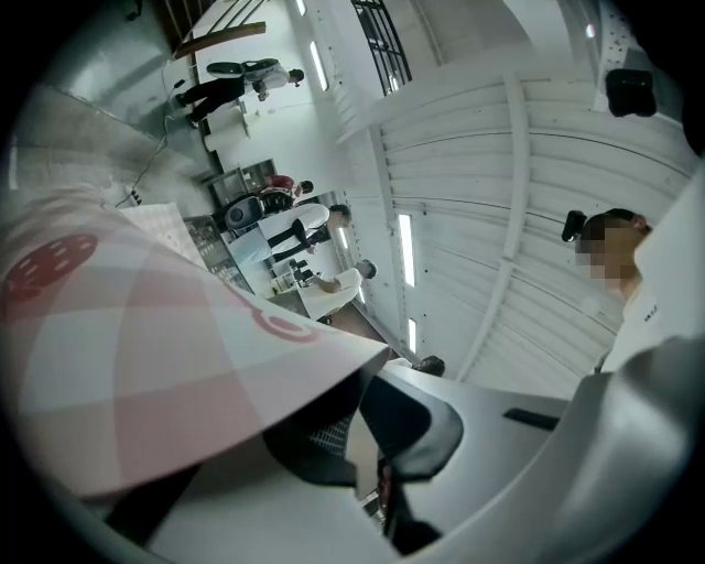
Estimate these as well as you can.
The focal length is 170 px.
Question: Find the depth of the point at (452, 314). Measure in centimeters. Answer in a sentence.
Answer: The z-distance from the camera to the point at (452, 314) is 262.3 centimeters.

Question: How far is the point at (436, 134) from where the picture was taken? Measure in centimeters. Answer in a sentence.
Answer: The point at (436, 134) appears at a camera distance of 147.2 centimeters.

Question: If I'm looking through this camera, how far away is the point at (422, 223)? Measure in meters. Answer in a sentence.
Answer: The point at (422, 223) is at a depth of 2.419 meters.

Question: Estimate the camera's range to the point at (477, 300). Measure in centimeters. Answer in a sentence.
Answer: From where the picture was taken, the point at (477, 300) is about 203.6 centimeters away.

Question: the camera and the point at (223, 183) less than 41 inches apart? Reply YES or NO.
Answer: NO

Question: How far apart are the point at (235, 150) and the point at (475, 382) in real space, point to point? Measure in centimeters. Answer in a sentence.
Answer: A string stretched from the point at (235, 150) to the point at (475, 382) would measure 598.1 centimeters.

